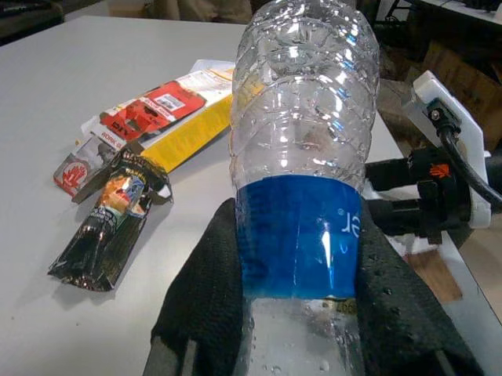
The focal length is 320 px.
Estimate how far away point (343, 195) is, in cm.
7.1
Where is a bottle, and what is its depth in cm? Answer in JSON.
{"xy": [302, 125], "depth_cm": 8.1}
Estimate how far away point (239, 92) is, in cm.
10.1
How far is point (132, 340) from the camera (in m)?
0.185
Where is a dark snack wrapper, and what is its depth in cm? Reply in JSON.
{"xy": [110, 219], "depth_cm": 21.5}
